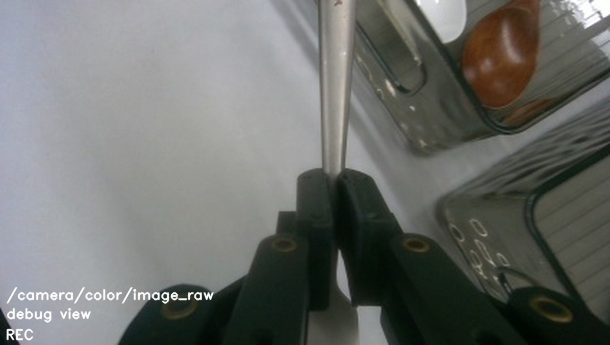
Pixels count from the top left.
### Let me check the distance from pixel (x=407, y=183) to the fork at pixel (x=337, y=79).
Approx. 11.8 cm.

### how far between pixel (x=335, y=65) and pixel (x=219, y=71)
Approx. 12.6 cm.

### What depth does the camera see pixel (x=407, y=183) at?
Approx. 18.3 cm.

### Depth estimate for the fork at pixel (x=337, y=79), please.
Approx. 8.2 cm.

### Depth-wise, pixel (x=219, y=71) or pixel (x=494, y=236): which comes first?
Pixel (x=494, y=236).

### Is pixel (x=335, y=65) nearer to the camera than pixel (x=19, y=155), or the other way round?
Pixel (x=335, y=65).

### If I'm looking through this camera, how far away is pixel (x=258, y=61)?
Approx. 18.8 cm.

